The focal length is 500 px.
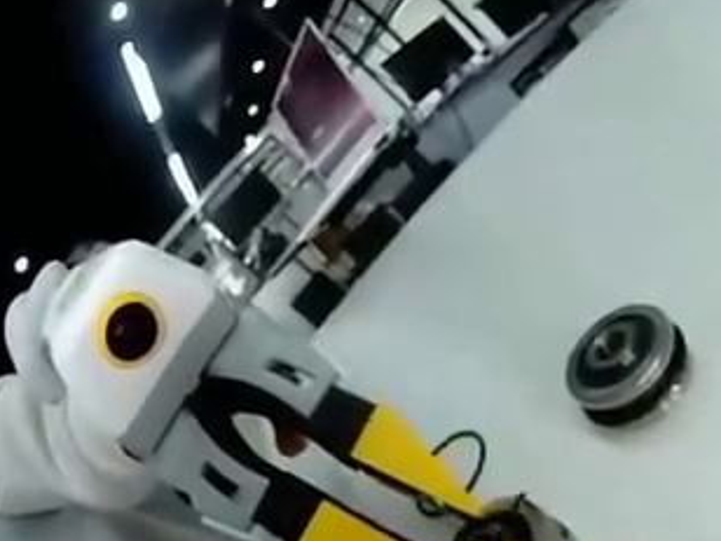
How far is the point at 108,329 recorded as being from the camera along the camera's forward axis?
0.167m

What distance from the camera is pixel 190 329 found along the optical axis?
186 mm

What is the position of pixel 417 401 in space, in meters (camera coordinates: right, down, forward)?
(0.032, 0.076, 0.278)

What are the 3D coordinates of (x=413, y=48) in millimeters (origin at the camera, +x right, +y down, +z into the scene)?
(238, -1254, 2588)

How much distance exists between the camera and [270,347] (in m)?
0.195

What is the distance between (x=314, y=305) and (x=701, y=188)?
3964 millimetres

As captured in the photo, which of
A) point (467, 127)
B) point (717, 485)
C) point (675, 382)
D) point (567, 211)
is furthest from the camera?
point (467, 127)

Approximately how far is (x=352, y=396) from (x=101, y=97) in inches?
149.81

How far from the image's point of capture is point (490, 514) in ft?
0.437

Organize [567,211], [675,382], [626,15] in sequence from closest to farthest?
[675,382], [567,211], [626,15]

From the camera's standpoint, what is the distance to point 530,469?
161 mm

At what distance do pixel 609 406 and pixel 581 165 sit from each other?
10.03 inches

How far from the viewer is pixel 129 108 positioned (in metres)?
3.507

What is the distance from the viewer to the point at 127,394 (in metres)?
0.171

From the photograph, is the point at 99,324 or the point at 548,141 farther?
the point at 548,141

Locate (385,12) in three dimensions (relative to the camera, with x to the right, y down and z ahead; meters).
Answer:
(0.106, -2.457, 4.299)

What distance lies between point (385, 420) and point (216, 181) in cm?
546.6

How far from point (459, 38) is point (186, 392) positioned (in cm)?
290.9

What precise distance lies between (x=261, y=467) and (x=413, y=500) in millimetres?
78

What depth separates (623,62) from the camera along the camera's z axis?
474 millimetres

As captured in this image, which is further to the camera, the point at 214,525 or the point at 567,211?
the point at 567,211

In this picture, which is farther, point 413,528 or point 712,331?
point 413,528

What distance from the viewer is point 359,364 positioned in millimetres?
421
